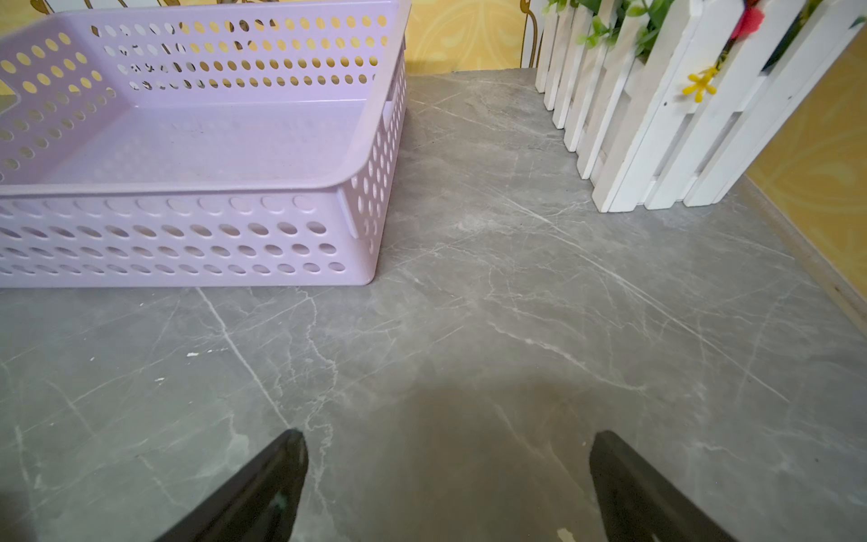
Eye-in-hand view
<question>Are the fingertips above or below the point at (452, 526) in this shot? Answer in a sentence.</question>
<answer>In the shot, the fingertips are above the point at (452, 526).</answer>
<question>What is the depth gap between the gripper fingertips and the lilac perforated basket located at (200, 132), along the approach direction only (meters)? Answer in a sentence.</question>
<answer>The forward distance from the fingertips along the approach axis to the lilac perforated basket located at (200, 132) is 0.265 meters.</answer>
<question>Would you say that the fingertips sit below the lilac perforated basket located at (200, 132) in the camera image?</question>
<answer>Yes.</answer>
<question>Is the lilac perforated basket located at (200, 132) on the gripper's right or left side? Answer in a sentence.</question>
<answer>The lilac perforated basket located at (200, 132) lies to the gripper's left.</answer>
